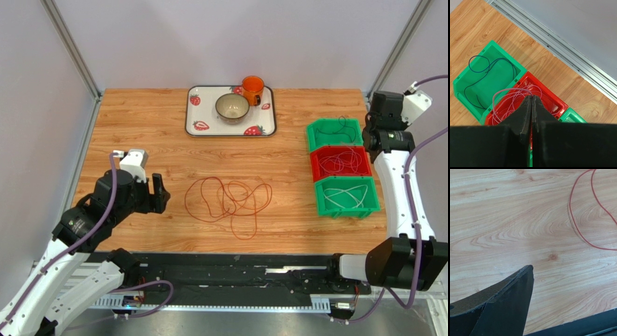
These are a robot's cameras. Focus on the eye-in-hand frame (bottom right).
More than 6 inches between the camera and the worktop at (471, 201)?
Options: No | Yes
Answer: Yes
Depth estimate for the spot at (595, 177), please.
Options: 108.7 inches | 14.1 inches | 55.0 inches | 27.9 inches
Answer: 14.1 inches
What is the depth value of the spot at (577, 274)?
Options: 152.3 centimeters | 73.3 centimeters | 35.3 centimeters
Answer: 35.3 centimeters
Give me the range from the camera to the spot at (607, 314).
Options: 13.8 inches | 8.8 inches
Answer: 13.8 inches
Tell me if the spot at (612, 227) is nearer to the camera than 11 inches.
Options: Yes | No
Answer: No
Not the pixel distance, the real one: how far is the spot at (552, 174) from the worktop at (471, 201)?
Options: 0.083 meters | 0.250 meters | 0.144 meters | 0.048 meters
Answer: 0.144 meters
